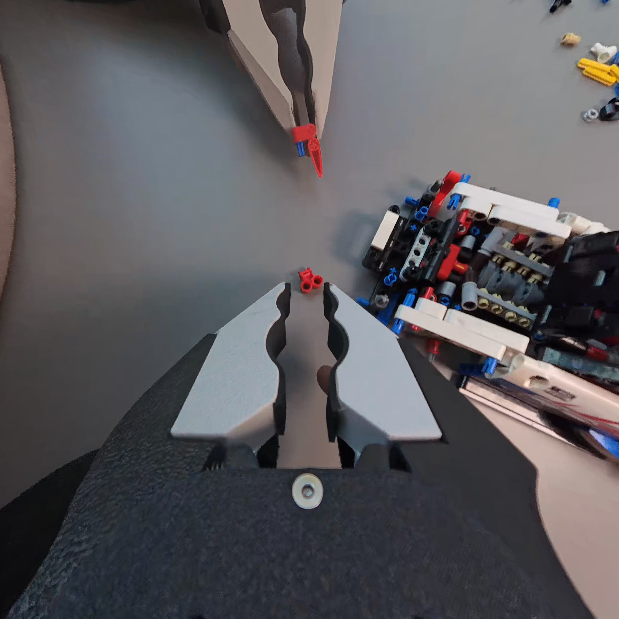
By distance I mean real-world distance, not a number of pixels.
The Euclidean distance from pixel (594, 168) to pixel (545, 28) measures 124 millimeters.
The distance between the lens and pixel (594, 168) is 193 millimeters.
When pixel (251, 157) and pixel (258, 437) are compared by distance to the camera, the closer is pixel (258, 437).
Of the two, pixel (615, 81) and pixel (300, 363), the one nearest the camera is pixel (300, 363).
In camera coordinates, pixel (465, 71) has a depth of 202 millimeters.
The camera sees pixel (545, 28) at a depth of 209 millimeters.
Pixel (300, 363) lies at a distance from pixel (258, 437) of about 100 millimeters.
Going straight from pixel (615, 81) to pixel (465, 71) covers 116 millimeters.
